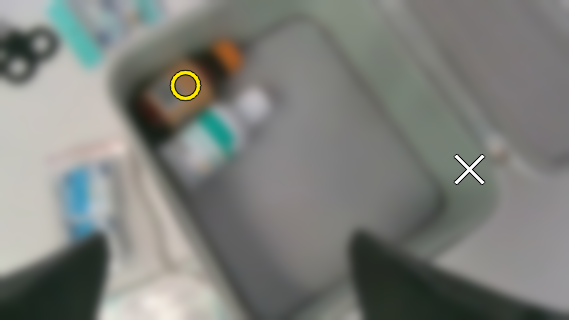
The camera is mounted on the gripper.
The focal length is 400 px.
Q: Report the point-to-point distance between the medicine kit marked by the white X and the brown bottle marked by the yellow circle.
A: 23.4 centimeters
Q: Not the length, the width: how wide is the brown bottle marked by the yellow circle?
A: 4.4 centimeters
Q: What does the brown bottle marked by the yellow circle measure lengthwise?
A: 10.2 centimeters
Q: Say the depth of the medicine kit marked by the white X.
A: 30.7 centimeters
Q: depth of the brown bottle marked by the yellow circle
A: 33.0 centimeters
